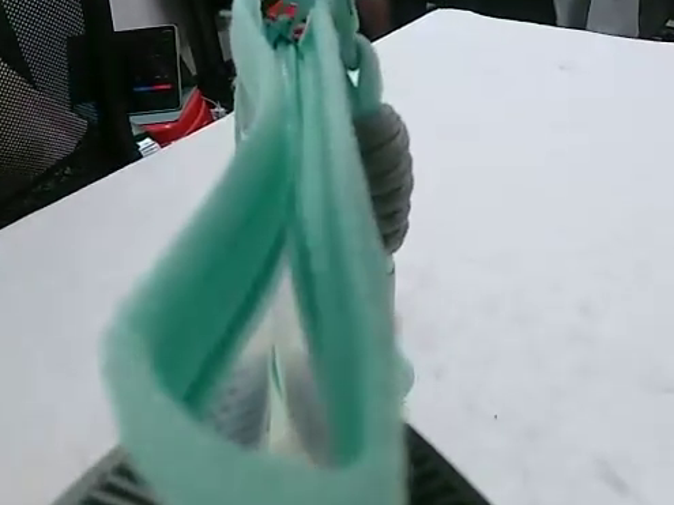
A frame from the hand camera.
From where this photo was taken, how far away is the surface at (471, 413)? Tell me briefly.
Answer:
Roughly 28.7 centimeters.
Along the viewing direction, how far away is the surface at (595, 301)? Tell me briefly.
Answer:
Around 33.5 centimeters.
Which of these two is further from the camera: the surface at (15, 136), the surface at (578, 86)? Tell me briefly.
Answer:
The surface at (15, 136) is further away.
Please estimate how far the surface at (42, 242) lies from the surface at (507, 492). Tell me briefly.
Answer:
Just about 35.5 centimeters.
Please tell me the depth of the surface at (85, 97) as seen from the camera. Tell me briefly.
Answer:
68.2 centimeters or so.
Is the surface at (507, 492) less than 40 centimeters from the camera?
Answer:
Yes
